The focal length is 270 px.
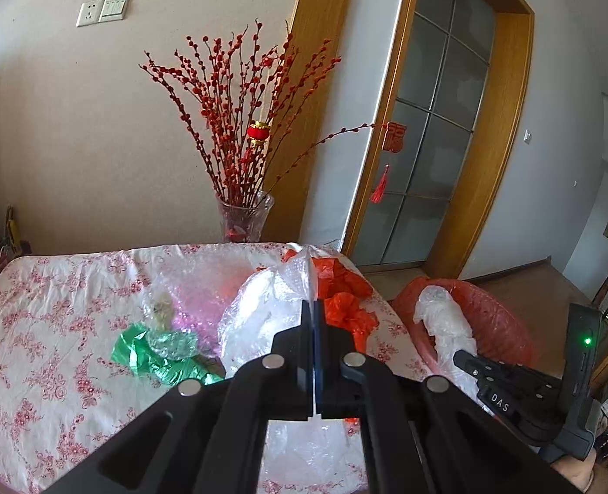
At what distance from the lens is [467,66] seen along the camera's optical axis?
1.106m

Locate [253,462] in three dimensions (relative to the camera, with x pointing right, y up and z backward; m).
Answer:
(-0.012, -0.048, -0.045)

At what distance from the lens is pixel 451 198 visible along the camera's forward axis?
1.615 meters

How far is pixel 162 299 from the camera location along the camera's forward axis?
0.306 metres

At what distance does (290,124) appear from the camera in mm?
761

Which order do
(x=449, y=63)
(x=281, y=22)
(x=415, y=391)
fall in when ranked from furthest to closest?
1. (x=449, y=63)
2. (x=281, y=22)
3. (x=415, y=391)

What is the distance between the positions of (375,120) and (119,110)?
846 mm

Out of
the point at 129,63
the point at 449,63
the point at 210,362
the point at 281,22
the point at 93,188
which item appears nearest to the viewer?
the point at 210,362

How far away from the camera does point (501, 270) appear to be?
1996 millimetres

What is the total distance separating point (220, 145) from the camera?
47.0 cm

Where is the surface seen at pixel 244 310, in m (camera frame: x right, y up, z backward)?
(-0.035, -0.037, -0.151)

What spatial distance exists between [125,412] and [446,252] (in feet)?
6.238

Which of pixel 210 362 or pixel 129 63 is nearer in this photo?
pixel 210 362

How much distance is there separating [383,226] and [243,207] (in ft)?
3.821

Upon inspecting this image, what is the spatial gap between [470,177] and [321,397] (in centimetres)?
180.8

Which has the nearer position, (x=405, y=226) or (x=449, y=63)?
(x=449, y=63)

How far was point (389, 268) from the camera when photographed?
179.1 centimetres

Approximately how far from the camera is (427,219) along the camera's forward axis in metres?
1.666

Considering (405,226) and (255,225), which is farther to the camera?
(405,226)

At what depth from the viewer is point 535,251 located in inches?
87.05

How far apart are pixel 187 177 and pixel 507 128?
5.502 ft

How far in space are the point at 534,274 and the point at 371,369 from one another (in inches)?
138.77

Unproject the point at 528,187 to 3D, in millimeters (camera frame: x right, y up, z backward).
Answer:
(1725, 453, -1482)
